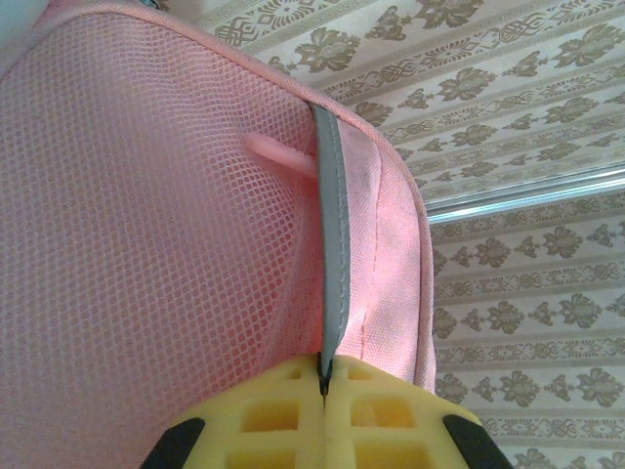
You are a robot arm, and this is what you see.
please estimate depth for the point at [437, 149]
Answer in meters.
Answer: ~0.66 meters.
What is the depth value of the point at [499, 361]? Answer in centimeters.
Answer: ~79 centimeters.
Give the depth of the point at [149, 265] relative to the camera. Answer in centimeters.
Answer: ~12 centimeters.
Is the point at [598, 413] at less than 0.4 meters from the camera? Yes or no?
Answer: No.
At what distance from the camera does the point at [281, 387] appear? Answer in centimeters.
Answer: ~7 centimeters.
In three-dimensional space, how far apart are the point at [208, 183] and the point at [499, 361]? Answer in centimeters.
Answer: ~83 centimeters.
